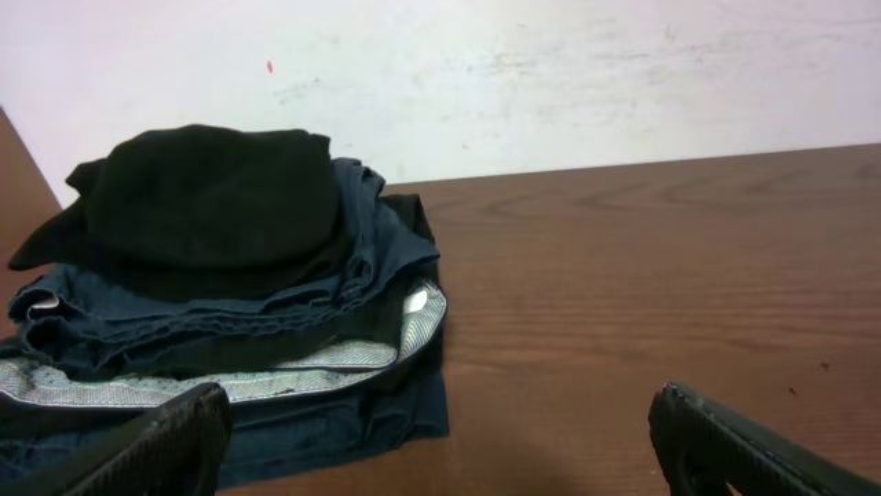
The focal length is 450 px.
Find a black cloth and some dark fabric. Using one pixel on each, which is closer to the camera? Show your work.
Black cloth: at (252, 214), depth ≈ 30.9 cm
Dark fabric: at (62, 241), depth ≈ 27.5 cm
Depths: 27.5 < 30.9
Answer: dark fabric
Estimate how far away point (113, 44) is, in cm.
52.3
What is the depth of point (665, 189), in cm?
53.5
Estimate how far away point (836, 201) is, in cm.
47.3
